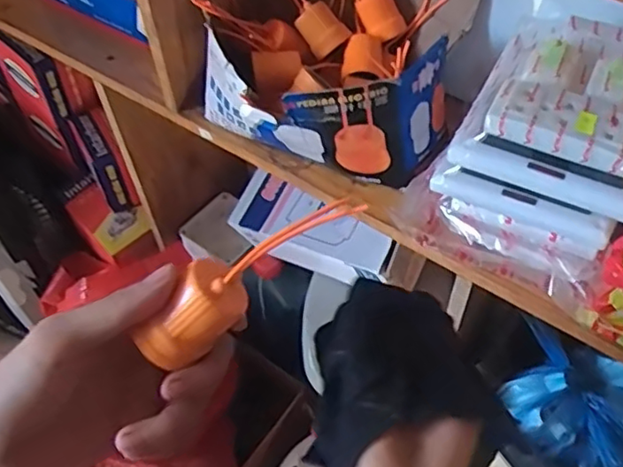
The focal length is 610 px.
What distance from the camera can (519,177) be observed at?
0.431 m

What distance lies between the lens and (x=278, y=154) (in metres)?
0.631

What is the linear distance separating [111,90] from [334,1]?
29.9 centimetres

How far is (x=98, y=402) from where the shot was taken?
34.8 cm

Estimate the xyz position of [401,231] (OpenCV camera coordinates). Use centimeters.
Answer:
(8.6, -0.3, 56.6)

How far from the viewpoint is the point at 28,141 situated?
1188 mm

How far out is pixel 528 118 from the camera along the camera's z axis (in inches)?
15.87

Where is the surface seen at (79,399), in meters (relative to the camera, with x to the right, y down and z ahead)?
(-0.117, 0.084, 0.336)

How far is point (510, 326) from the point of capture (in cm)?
77.2

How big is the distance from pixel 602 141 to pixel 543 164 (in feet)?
0.140

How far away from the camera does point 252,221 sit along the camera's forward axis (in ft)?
2.638

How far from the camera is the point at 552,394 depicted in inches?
26.78

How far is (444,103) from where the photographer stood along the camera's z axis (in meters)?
0.618

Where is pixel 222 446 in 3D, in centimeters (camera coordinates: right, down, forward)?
(-12.2, 30.2, 91.9)

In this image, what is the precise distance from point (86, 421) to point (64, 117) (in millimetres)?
786

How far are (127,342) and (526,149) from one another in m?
0.280

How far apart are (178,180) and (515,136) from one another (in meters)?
0.659

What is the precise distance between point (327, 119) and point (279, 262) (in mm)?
377
